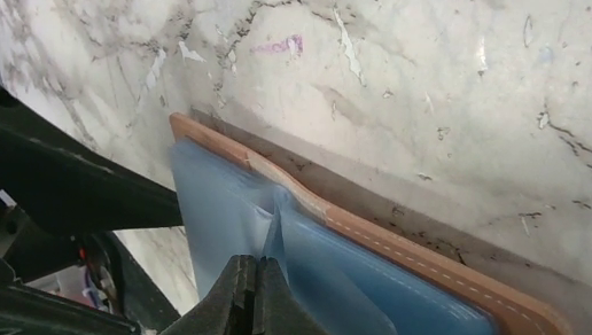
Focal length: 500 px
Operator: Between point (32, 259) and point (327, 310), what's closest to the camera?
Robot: It's point (327, 310).
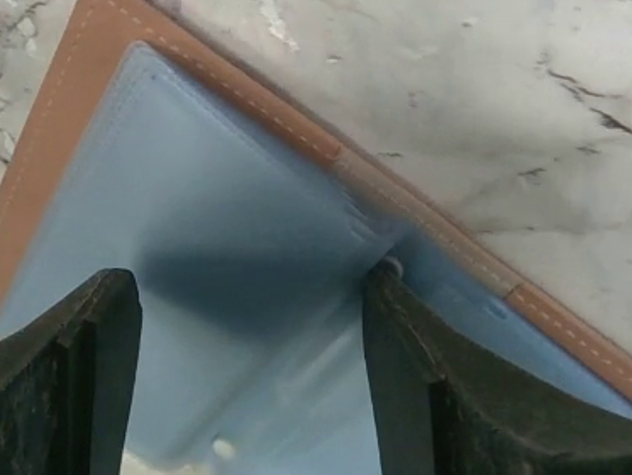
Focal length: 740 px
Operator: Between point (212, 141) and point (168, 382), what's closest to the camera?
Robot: It's point (212, 141).
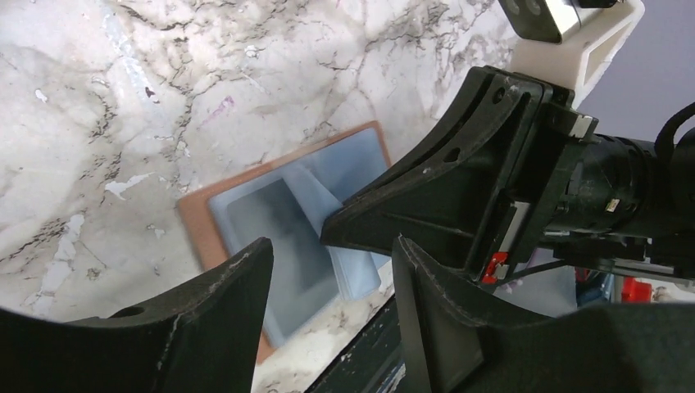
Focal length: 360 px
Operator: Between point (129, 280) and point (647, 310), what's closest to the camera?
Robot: It's point (647, 310).
